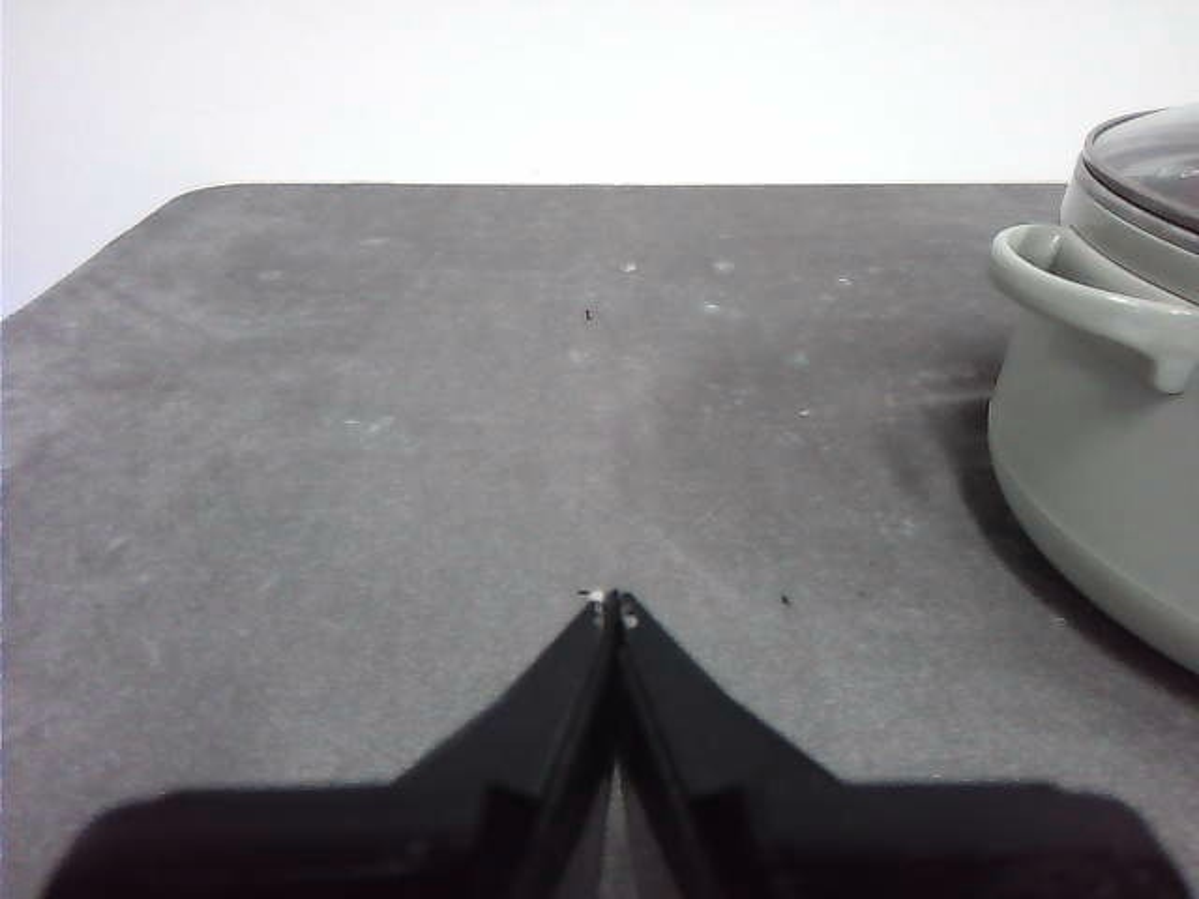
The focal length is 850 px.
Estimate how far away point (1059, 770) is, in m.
0.25
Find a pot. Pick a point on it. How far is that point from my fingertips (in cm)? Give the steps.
Where the fingertips would meet: at (612, 622), depth ≈ 13.3 cm
Pot: at (1106, 450), depth ≈ 26.0 cm
Forward = object depth − fingertip depth = 26.0 − 13.3 = 12.7 cm
Right of the fingertips ≈ 15.0 cm
Down from the fingertips ≈ -2.7 cm
Distance = √(forward² + right² + down²) = √(12.7² + 15.0² + (-2.7)²) = 19.8 cm
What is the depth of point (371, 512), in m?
0.35
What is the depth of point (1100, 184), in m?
0.27
